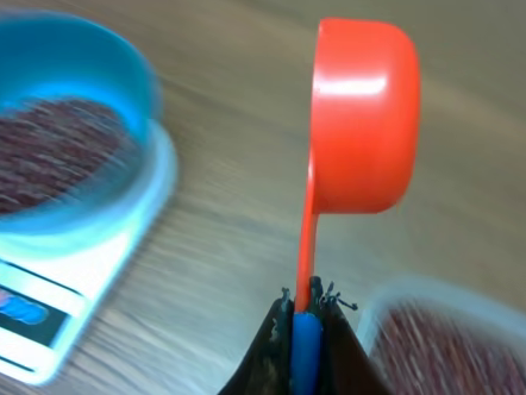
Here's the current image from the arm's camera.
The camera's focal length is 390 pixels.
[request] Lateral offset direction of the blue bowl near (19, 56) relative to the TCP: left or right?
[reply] left
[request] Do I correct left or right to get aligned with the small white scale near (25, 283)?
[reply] left
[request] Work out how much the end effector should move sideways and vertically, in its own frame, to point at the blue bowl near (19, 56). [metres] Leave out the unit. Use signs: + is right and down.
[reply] [-0.233, -0.034]
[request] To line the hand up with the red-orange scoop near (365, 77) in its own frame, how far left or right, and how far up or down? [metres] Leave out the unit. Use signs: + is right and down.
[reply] [0.013, -0.053]
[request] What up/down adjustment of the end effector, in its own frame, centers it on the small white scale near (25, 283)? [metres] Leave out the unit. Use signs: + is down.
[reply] 0.112
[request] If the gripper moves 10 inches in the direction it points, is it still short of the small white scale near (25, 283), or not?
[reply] No.
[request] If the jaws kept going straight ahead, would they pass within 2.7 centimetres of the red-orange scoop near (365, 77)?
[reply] No.
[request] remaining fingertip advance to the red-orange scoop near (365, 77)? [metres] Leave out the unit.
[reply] 0.030
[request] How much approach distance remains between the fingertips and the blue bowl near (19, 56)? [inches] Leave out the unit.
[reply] 9.3
